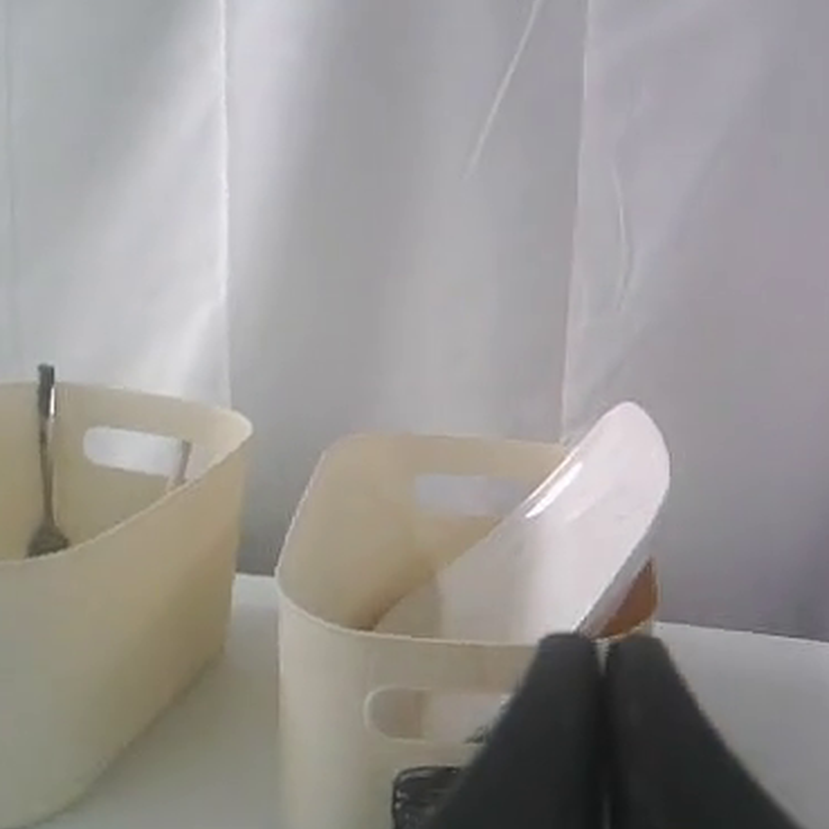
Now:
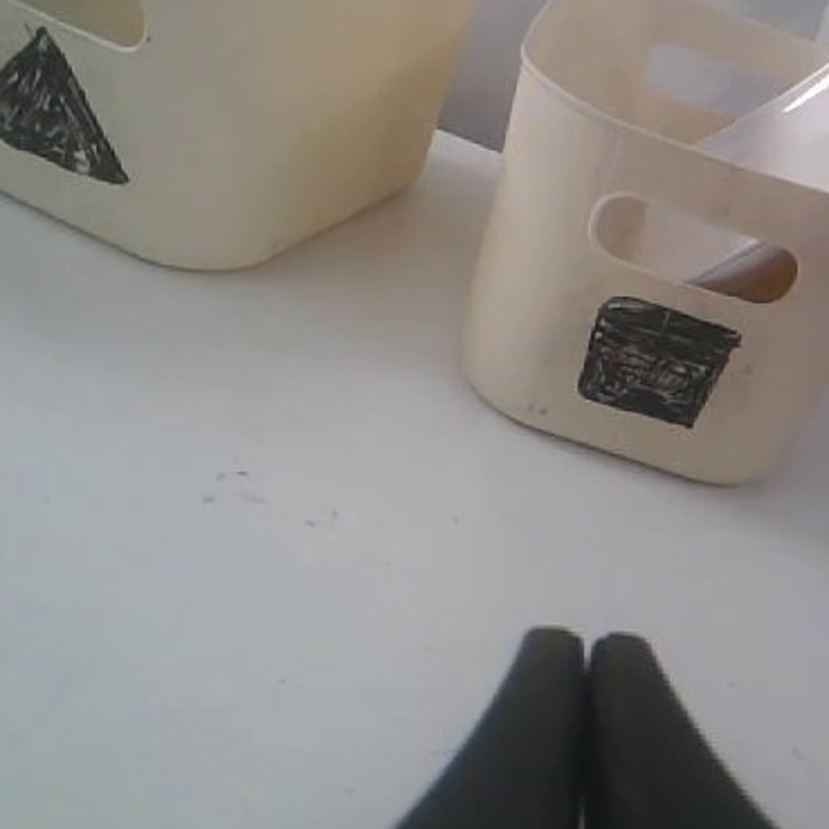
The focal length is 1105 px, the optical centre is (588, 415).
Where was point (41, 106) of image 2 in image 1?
out of view
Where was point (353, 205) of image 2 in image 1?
[164, 696]
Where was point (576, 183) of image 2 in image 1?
[345, 688]
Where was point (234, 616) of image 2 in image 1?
out of view
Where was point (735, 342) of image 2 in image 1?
hidden
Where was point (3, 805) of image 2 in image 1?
out of view
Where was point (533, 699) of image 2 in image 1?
on the gripper
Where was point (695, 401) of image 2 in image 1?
out of view
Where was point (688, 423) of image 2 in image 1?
out of view
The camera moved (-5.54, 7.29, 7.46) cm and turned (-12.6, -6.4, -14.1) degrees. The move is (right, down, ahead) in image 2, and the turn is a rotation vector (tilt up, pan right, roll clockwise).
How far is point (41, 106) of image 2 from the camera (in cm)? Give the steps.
Same point in image 1: out of view, so can't triangulate
Estimated depth: about 44.7 cm
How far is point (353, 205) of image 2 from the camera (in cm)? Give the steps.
Same point in image 1: (164, 696)
Lens distortion: small
Without the rotation = (164, 696) rotated by (12.6, 6.4, 14.1) degrees = (284, 354)
Shift in y = 354 - 205 = 149 px
Pixels from centre = 354 - 415 = -61 px
Depth = (focal length * move down - pixels from centre * move ahead) / shift = (1105 * 7.29 - (-61) * 7.46) / 149 = (8055.45 - (-455.06)) / 149 = 8510.51 / 149 = 57.1 cm
